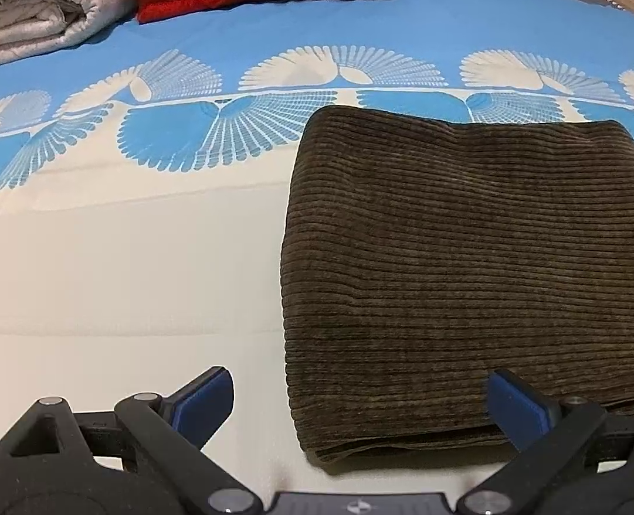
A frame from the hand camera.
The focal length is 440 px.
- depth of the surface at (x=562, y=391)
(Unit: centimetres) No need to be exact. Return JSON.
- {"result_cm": 20}
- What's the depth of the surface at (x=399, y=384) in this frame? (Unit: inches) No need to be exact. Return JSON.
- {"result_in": 8}
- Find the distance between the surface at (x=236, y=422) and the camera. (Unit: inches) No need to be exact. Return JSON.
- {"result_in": 10}
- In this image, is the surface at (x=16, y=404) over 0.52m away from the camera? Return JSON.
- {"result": false}
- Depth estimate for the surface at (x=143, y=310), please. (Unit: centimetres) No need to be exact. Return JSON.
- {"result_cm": 32}
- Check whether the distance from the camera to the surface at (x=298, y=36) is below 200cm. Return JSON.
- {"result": true}
